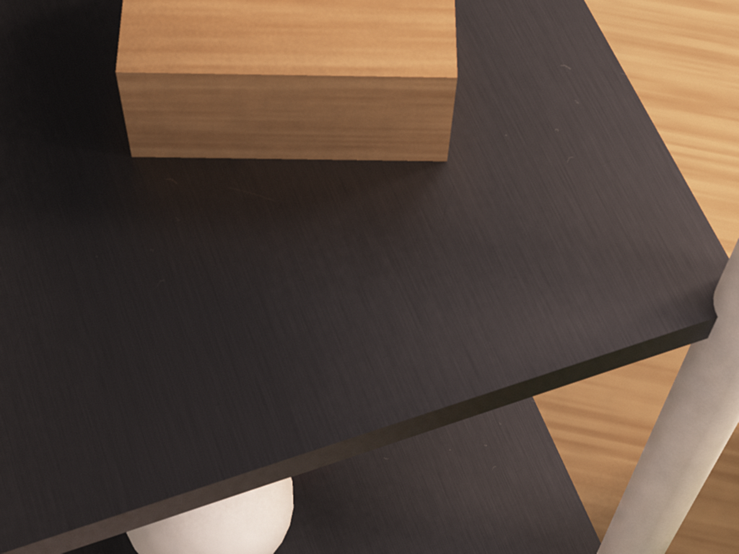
farthest of pixel (9, 230) and pixel (446, 443) ... pixel (446, 443)
pixel (565, 229) vs pixel (564, 497) nearer ... pixel (565, 229)
camera depth of pixel (538, 368) (millimetres) ... 355
